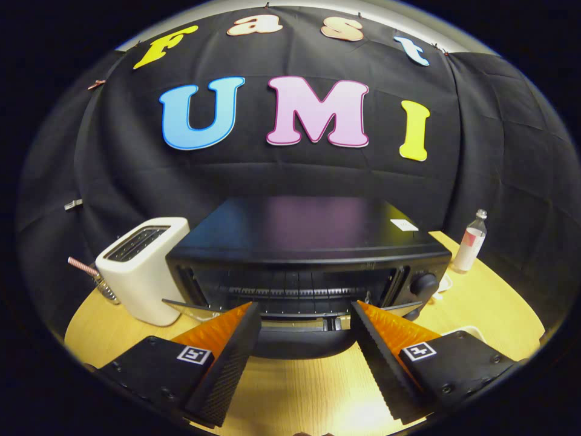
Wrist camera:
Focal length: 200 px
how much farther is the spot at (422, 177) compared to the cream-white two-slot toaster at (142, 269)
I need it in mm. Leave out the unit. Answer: 524
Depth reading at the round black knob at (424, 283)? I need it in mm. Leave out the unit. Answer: 175
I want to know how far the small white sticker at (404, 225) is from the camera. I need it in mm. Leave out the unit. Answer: 246
